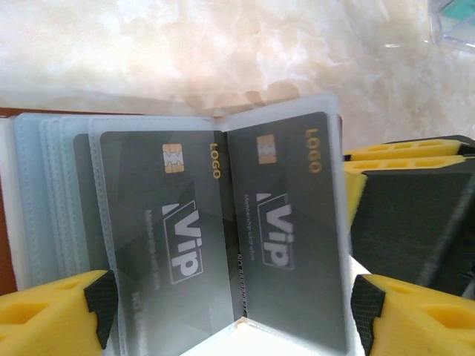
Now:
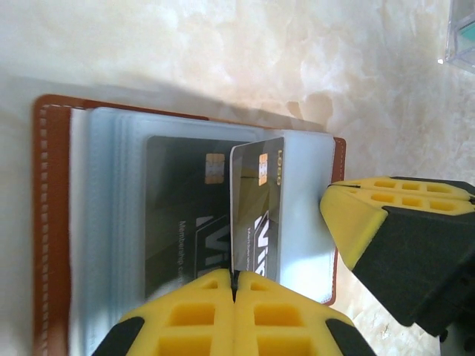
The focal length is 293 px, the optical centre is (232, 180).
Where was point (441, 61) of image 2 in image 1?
[427, 44]
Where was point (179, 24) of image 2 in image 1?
[122, 28]
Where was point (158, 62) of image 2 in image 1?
[103, 63]
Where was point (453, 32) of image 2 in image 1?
[434, 13]
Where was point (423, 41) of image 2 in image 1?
[399, 25]
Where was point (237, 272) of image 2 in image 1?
on the gripper
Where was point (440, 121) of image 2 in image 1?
[437, 103]
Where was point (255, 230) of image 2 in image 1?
moved
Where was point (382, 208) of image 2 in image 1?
moved
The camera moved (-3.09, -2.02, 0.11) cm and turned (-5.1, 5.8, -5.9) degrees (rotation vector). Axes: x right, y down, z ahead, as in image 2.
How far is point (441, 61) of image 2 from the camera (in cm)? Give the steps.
Match in image 1: (427, 44)
Lens distortion: small
With the camera's turn undone = (427, 44) rotated by (5.1, -5.8, 5.9) degrees = (407, 40)
Shift in x = 407 − 441 = -34 px
Pixels from centre = 407 − 232 = 175 px
Depth = (focal length × move right − pixels from centre × move ahead) ÷ shift = (293 × (-3.09) − 175 × 0.11) ÷ (-34) = (-905.37 − 19.25) ÷ (-34) = -924.62 ÷ (-34) = 27.2 cm
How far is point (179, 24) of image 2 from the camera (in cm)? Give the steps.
Match in image 1: (122, 28)
Lens distortion: small
With the camera's turn undone = (122, 28) rotated by (5.1, -5.8, 5.9) degrees = (99, -28)
Shift in x = 99 − 179 = -80 px
Pixels from centre = 99 − 232 = -133 px
Depth = (focal length × move right − pixels from centre × move ahead) ÷ shift = (293 × (-3.09) − (-133) × 0.11) ÷ (-80) = (-905.37 − (-14.63)) ÷ (-80) = -890.74 ÷ (-80) = 11.1 cm
